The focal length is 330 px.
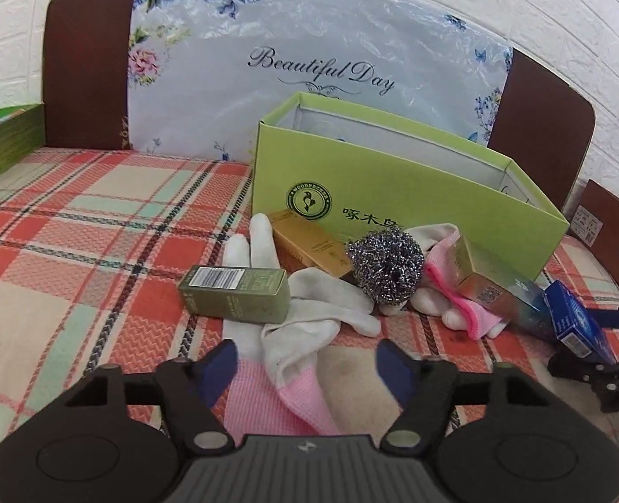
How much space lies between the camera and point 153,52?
312mm

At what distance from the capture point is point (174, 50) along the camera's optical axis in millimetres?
315

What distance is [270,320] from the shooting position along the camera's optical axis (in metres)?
0.179

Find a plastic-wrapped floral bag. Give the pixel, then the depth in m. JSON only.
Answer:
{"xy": [311, 64], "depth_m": 0.338}

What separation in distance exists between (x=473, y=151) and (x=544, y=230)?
15.9 centimetres

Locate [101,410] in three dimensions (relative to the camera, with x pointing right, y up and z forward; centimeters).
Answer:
(-5.0, -3.7, 5.9)

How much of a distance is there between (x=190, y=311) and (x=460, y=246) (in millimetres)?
185

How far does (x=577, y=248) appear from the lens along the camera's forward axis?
1.328ft

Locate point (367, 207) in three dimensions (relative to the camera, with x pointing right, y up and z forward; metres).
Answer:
(0.046, 0.035, 0.253)

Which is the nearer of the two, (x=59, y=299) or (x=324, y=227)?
(x=59, y=299)

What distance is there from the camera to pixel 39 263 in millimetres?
185

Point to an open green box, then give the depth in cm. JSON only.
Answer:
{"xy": [403, 196], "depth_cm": 24.2}

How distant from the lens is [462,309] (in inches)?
8.08

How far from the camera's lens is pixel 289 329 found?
0.575 ft

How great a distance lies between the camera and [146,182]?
0.306 metres

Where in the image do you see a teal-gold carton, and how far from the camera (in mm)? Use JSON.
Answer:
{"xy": [494, 291], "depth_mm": 199}

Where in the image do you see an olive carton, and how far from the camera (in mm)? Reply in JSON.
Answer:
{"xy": [237, 292], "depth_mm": 172}

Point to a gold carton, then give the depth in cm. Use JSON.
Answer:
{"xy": [311, 242], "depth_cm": 22.9}

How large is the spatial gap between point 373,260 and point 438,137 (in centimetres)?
25.6

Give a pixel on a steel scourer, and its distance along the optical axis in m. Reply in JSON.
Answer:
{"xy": [385, 261], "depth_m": 0.178}

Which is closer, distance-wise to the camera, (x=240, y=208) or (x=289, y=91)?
(x=240, y=208)

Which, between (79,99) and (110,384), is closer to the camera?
(110,384)

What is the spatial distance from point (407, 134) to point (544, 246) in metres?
0.201
